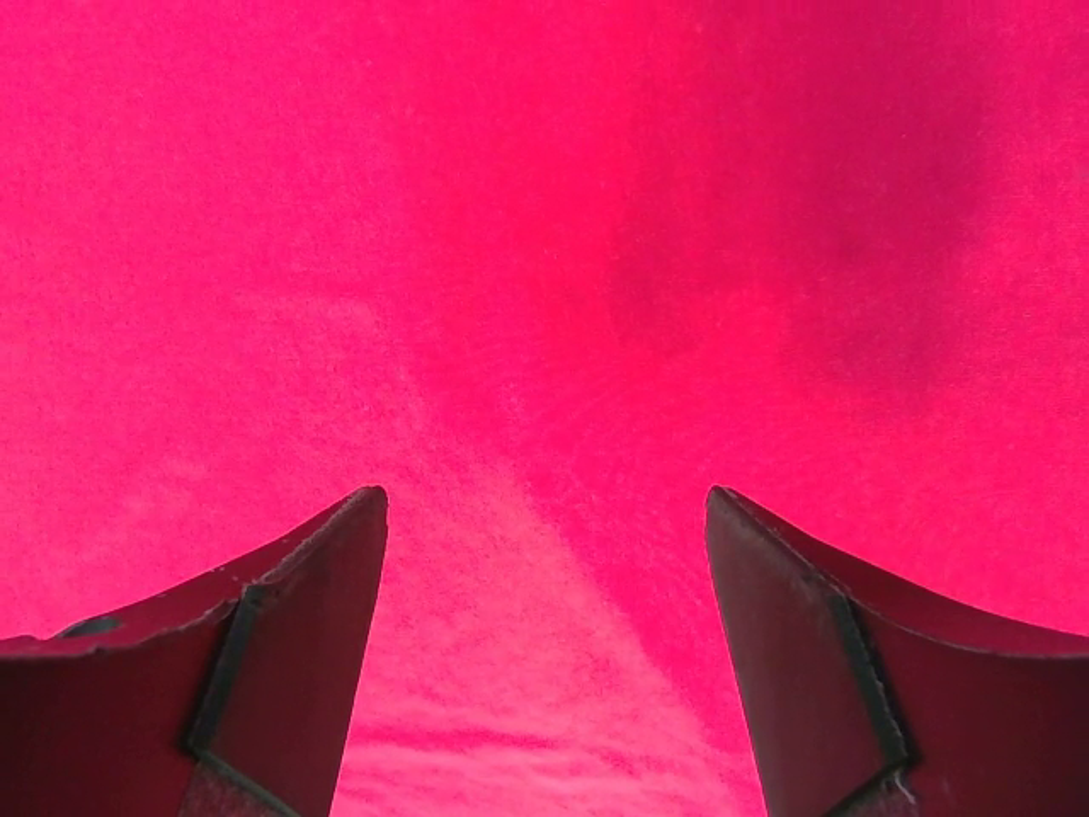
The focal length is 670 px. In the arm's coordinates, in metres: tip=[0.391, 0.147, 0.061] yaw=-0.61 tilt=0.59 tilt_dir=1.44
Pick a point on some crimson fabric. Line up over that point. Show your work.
Crimson fabric: pixel (547, 271)
Spot straight below the gripper: (594, 427)
Offset right in the picture: about -0.014 m
Offset up in the picture: about 0.044 m
Picture right, in the arm's axes = (cos(yaw), sin(yaw)) = (cos(-0.61), sin(-0.61)) = (0.820, -0.573)
Picture up, in the arm's axes = (-sin(yaw), cos(yaw)) = (0.573, 0.820)
Move = offset right * picture right + offset up * picture up = -0.014 * (0.820, -0.573) + 0.044 * (0.573, 0.820) = (0.014, 0.044) m
Target = tip + move = (0.391, 0.147) + (0.014, 0.044) = (0.405, 0.191) m
Length of the move = sqrt(0.014^2 + 0.044^2) = 0.046 m
Already lined up (within 0.02 m)? 0.046 >= 0.02, so no
